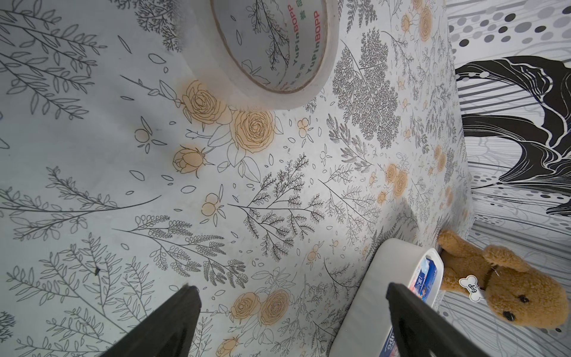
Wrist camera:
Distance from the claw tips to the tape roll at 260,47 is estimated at 159 mm.
